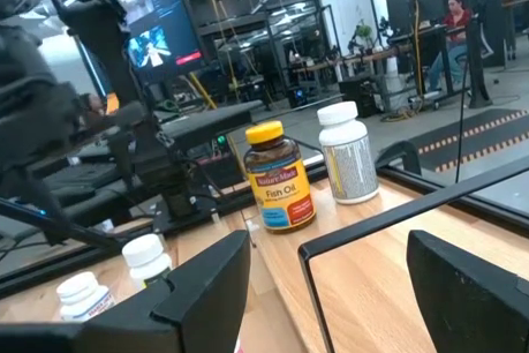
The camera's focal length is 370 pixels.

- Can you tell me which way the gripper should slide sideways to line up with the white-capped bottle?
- left
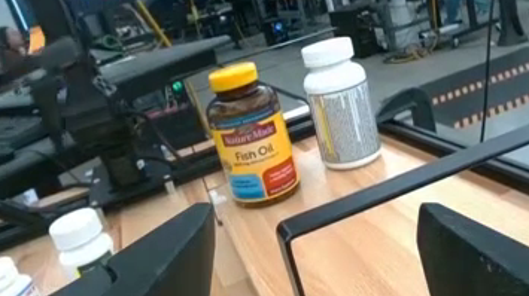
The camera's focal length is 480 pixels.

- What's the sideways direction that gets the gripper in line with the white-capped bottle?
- left
